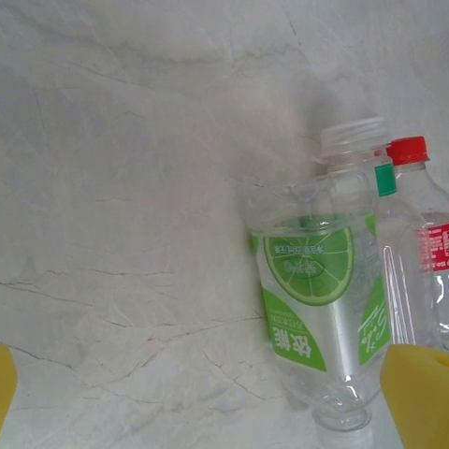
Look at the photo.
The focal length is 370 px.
(1) A hand reaching in from which edge of the photo is less likely to knock the red-capped bottle at x=419, y=191, right or left?
A: right
B: left
Solution: B
(2) Select true or false: in the wrist camera view, the gripper is to the left of the red-capped bottle at x=419, y=191.
A: false
B: true
Solution: B
